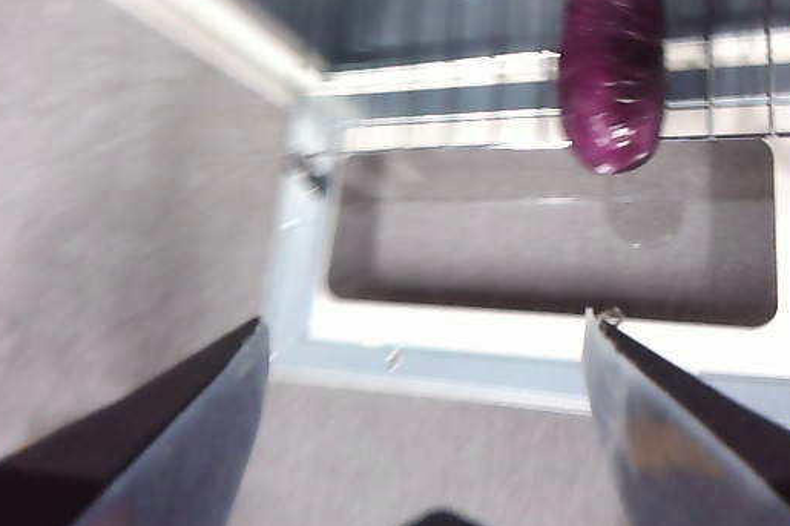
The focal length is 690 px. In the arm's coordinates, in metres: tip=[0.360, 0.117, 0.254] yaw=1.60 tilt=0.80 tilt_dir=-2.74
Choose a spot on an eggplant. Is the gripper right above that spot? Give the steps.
Eggplant: pixel (615, 34)
Spot straight below the gripper: (598, 413)
Offset right in the image ≈ 0.034 m
Offset up in the image ≈ 0.127 m
Image right, in the arm's axes = (cos(yaw), sin(yaw)) = (cos(1.60), sin(1.60)) = (-0.029, 1.000)
Image up, in the arm's axes = (-sin(yaw), cos(yaw)) = (-1.000, -0.029)
Move = offset right * image right + offset up * image up = 0.034 * (-0.029, 1.000) + 0.127 * (-1.000, -0.029) = (-0.128, 0.030) m
Goal = tip + move = (0.360, 0.117) + (-0.128, 0.030) = (0.232, 0.147) m
Distance to move = sqrt((-0.128)^2 + 0.030^2) = 0.131 m
Lined up (within 0.02 m)? 0.131 >= 0.02, so no
